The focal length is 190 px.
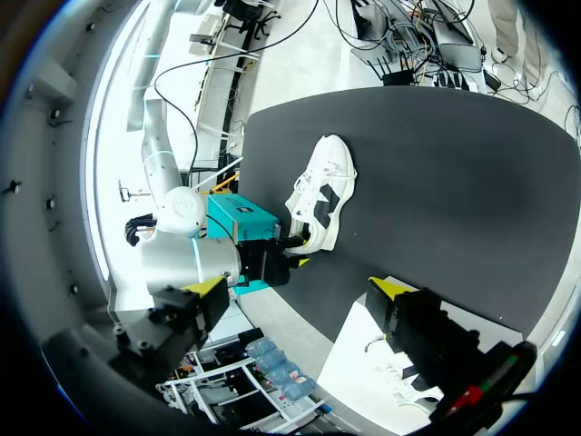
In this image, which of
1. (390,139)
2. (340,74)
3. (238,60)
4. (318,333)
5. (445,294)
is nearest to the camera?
(445,294)

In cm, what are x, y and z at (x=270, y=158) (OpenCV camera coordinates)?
(-9.2, -20.3, 68.5)

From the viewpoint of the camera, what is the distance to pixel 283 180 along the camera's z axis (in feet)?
2.06

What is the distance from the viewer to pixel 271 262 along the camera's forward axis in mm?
339

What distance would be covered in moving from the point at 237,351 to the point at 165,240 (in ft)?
9.80

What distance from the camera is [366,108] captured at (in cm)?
37.2

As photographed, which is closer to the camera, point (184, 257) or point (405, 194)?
point (184, 257)

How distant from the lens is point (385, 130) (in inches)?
13.59

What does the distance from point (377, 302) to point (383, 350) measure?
1.249ft

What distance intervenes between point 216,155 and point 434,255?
3.42m

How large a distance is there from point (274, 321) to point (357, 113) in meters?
2.56

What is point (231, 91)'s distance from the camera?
2.84 meters

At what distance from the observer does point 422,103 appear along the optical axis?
10.57 inches

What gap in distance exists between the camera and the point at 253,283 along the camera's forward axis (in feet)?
2.16

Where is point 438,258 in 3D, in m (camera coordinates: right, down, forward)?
(0.269, 0.084, 0.276)

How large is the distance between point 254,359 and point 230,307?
1.23m

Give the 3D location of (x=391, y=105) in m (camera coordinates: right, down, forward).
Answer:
(0.206, -0.229, 0.323)

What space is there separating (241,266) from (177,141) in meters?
3.12

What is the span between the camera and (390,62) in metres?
0.78

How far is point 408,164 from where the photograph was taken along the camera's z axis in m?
0.32

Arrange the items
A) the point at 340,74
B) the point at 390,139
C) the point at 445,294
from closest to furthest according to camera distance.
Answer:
1. the point at 445,294
2. the point at 390,139
3. the point at 340,74

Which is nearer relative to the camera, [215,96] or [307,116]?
[307,116]
